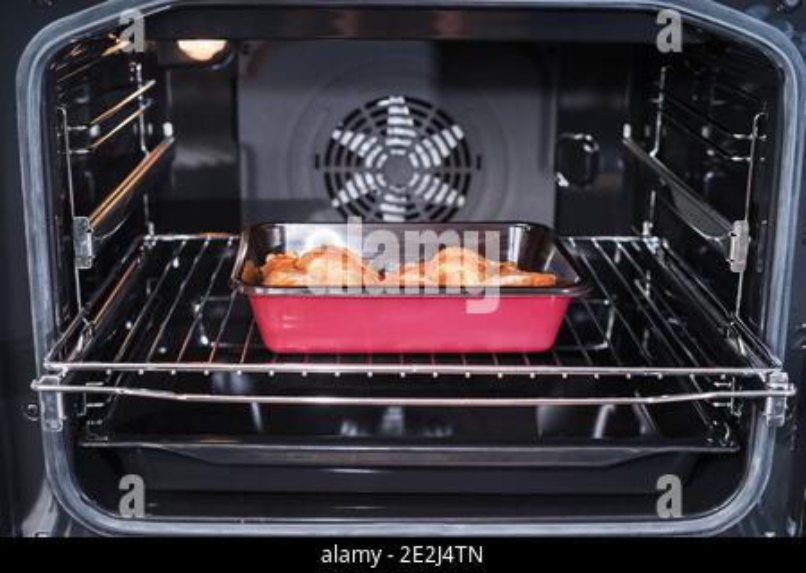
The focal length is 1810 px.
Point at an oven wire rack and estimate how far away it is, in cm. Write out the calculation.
Location: (593, 337)
Endpoints: (67, 332), (776, 359)
Apparent span = √((776 - 67)² + (359 - 332)²) = 710 px
True span ≈ 51.0 cm
Depth = focal length × true span / apparent span = 1810 × 51.0 / 710 = 130.0 cm
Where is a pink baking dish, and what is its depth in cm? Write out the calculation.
Location: (411, 307)
Endpoints: (231, 282), (583, 292)
Apparent span = √((583 - 231)² + (292 - 282)²) = 352 px
True span ≈ 23.5 cm
Depth = focal length × true span / apparent span = 1810 × 23.5 / 352 = 120.8 cm
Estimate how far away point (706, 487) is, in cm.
120.4
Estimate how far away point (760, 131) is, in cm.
114.9
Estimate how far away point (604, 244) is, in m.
1.406
